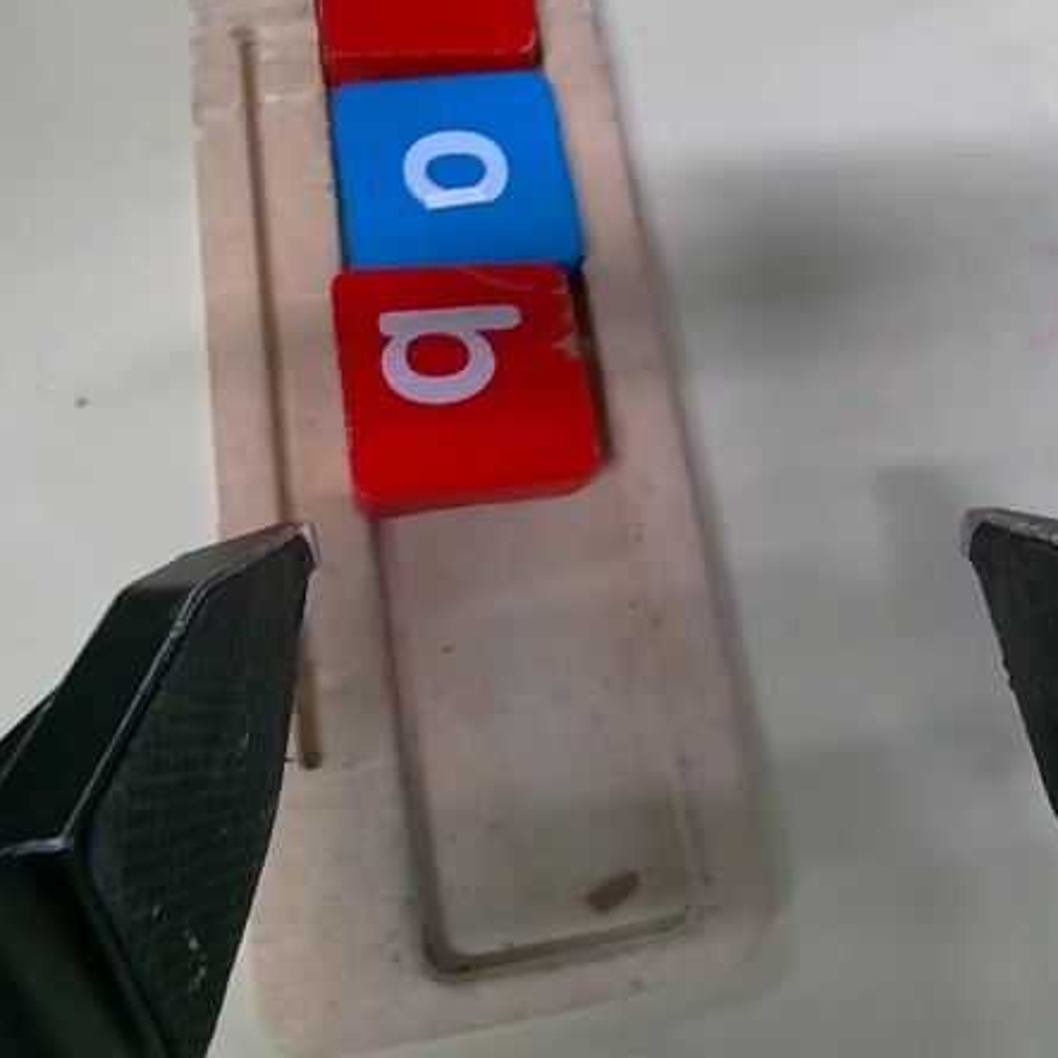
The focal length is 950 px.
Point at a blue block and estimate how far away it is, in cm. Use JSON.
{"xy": [452, 163], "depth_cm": 13.6}
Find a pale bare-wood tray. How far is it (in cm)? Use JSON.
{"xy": [519, 829], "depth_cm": 12.5}
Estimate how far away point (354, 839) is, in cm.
12.3
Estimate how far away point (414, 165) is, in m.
0.14
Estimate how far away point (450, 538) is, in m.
0.13
